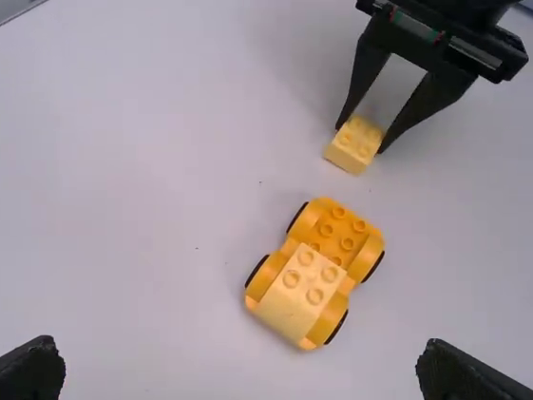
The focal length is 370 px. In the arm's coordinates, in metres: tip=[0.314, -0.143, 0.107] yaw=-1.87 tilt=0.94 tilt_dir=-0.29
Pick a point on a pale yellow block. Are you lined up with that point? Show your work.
Pale yellow block: at (297, 289)
Spot straight below the gripper: (241, 393)
Gap right in the image ≈ 0.033 m
Gap up in the image ≈ 0.052 m
Image right, in the arm's axes = (cos(yaw), sin(yaw)) = (cos(-1.87), sin(-1.87)) = (-0.295, -0.956)
Image up, in the arm's axes = (-sin(yaw), cos(yaw)) = (0.956, -0.295)
Move = gap right * image right + gap up * image up = 0.033 * (-0.295, -0.956) + 0.052 * (0.956, -0.295) = (0.040, -0.047) m
Target = tip + move = (0.314, -0.143) + (0.040, -0.047) = (0.354, -0.190) m
Distance to move = sqrt(0.040^2 + (-0.047)^2) = 0.062 m
Lined up (within 0.02 m)? 0.062 >= 0.02, so no
